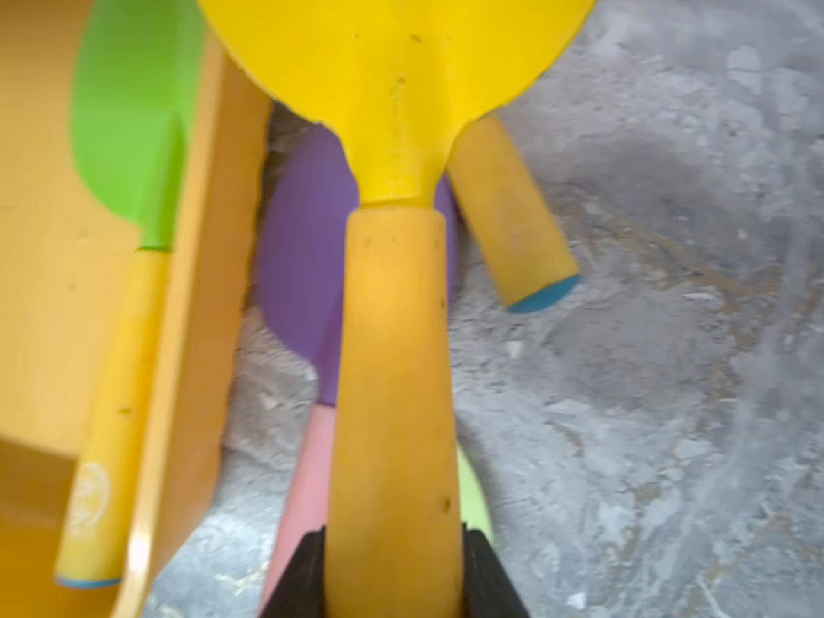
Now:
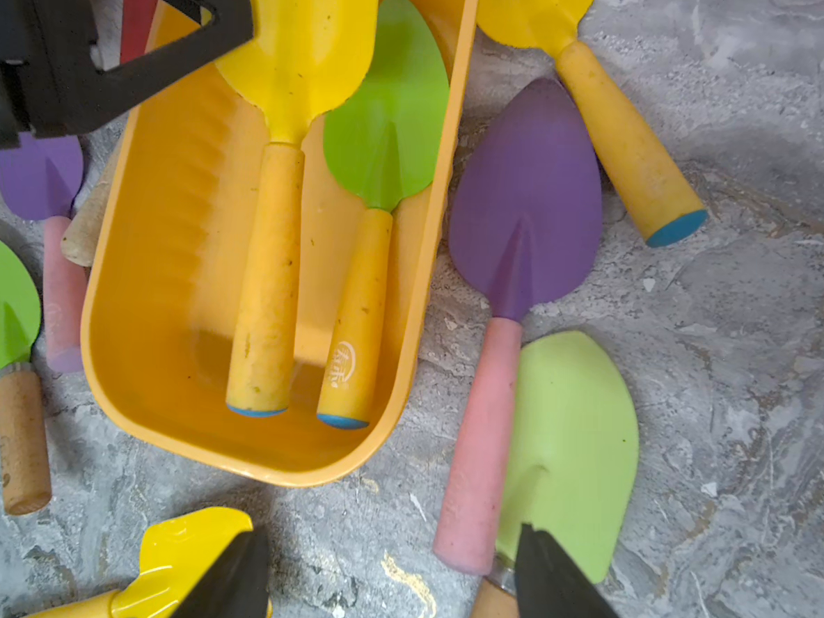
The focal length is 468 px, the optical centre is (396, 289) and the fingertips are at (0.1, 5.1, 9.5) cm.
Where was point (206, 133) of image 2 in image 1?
out of view
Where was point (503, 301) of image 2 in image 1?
[328, 381]
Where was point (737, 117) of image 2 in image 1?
[625, 127]
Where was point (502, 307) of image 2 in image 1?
[327, 389]
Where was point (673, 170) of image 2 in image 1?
[541, 215]
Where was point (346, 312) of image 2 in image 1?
[98, 415]
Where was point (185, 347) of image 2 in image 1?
out of view
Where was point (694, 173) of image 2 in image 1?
[571, 202]
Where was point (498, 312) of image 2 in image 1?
[322, 397]
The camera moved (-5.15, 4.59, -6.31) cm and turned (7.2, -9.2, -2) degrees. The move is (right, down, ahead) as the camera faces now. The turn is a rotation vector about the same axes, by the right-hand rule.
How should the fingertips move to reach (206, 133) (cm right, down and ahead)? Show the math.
Match in image 1: out of view, so can't triangulate
Estimated depth ≈ 27.4 cm
Right of the camera ≈ -11.1 cm
Down from the camera ≈ -8.5 cm
From the fingertips = (right, down, depth) − fingertips = (-11.1, -8.5, 27.4) − (0.1, 5.1, 9.5) = (-11.2, -13.6, 17.9) cm
Between the fingers? no
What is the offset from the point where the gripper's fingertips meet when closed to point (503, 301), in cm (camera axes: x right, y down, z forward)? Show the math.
Match in image 1: (328, 381)
Lens distortion: small
Without the rotation = (328, 381) rotated by (-7.2, 9.2, 2) degrees = (398, 441)
Shift in y = 441 − 301 = 140 px
Pixels from centre = 441 − 289 = 152 px
Depth = (focal length × move down − pixels from centre × move ahead) / shift = (468 × 4.59 − 152 × (-6.31)) / 140 = (2148.12 − (-959.12)) / 140 = 3107.24 / 140 = 22.2 cm
Right of the camera = (x − centre x) × depth / focal length = (503 − 396) × 22.2 / 468 = 5.1 cm
Down from the camera = (y − centre y) × depth / focal length = (301 − 289) × 22.2 / 468 = 0.6 cm
From the fingertips = (right, down, depth) − fingertips = (5.1, 0.6, 22.2) − (0.1, 5.1, 9.5) = (5.0, -4.5, 12.7) cm
Between the fingers? no
